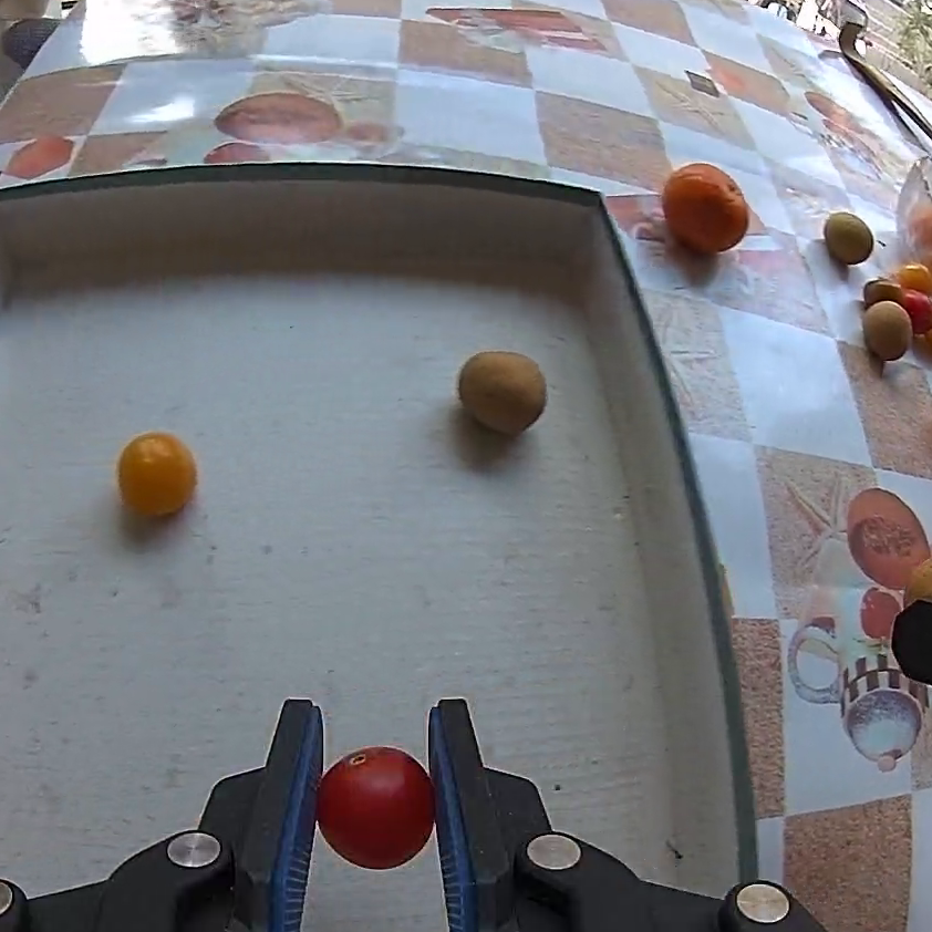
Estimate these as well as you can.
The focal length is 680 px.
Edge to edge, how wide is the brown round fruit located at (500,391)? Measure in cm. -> 2.5 cm
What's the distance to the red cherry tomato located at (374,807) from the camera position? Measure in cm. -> 10.3 cm
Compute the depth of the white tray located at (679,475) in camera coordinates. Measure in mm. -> 172 mm
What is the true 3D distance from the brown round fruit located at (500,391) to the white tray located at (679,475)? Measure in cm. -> 5.4 cm
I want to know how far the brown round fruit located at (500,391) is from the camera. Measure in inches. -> 7.2 in
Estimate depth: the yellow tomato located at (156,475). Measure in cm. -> 16.7 cm
